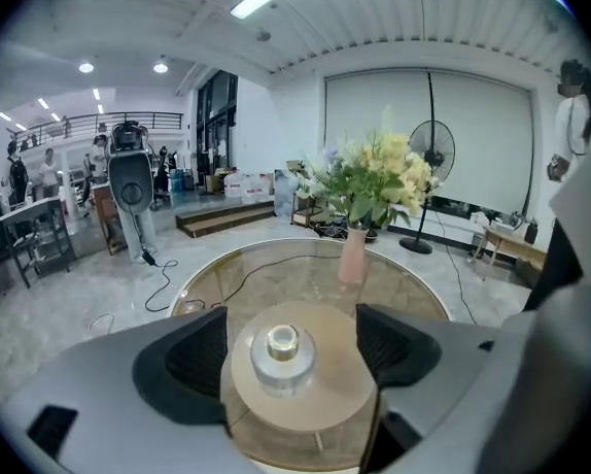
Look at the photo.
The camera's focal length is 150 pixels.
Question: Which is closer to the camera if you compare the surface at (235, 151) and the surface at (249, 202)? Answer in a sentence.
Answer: Of the surface at (235, 151) and the surface at (249, 202), nearest the camera position is the surface at (249, 202).

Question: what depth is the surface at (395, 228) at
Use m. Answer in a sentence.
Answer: The z-distance from the camera to the surface at (395, 228) is 2.06 meters.

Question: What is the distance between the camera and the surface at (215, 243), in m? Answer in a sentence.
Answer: Relative to the camera, the surface at (215, 243) sits at a depth of 1.54 meters.

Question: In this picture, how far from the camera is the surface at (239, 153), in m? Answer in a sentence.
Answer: The range from the camera to the surface at (239, 153) is 3.51 meters.

